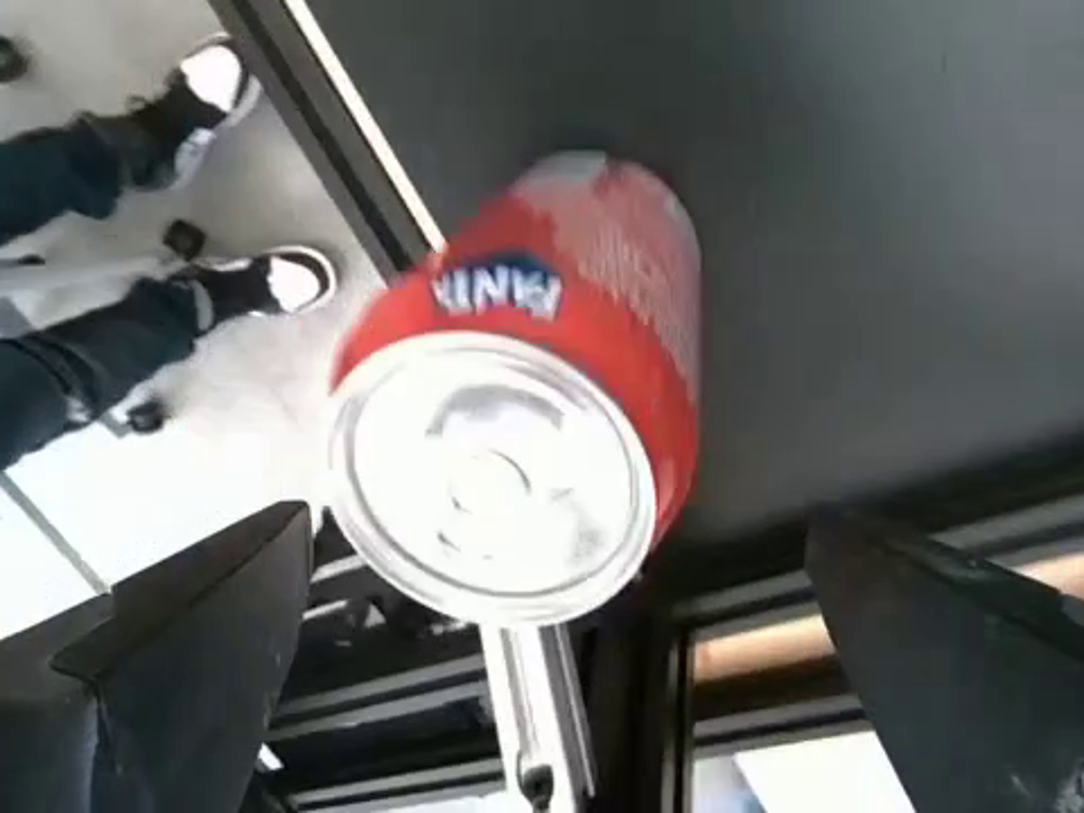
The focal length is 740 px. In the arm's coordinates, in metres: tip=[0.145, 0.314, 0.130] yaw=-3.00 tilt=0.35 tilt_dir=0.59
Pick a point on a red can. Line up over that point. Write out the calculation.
Red can: at (534, 387)
Going straight down, the gripper lands at: (567, 525)
Error right in the picture ≈ -0.006 m
Error up in the picture ≈ 0.022 m
Picture right, in the arm's axes = (cos(yaw), sin(yaw)) = (cos(-3.00), sin(-3.00)) = (-0.990, -0.141)
Picture up, in the arm's axes = (-sin(yaw), cos(yaw)) = (0.141, -0.990)
Move = error right * picture right + error up * picture up = -0.006 * (-0.990, -0.141) + 0.022 * (0.141, -0.990) = (0.009, -0.021) m
Goal = tip + move = (0.145, 0.314) + (0.009, -0.021) = (0.154, 0.293) m
Distance to move = sqrt(0.009^2 + (-0.021)^2) = 0.023 m
Lined up to begin with (within 0.02 m)? 0.023 >= 0.02, so no
